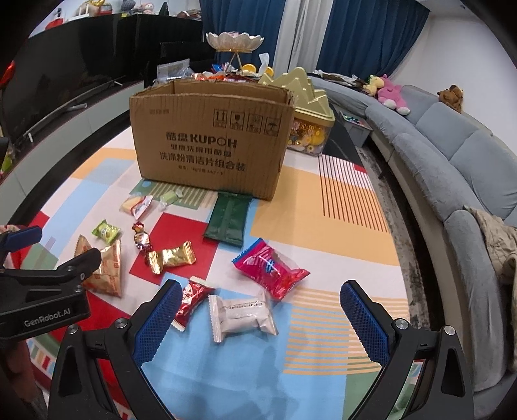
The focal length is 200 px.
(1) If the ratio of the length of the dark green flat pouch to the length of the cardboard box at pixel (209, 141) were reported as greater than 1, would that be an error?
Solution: yes
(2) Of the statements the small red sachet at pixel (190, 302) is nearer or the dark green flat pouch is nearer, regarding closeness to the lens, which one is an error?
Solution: the dark green flat pouch is nearer
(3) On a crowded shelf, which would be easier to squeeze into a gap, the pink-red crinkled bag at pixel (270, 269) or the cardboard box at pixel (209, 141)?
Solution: the pink-red crinkled bag
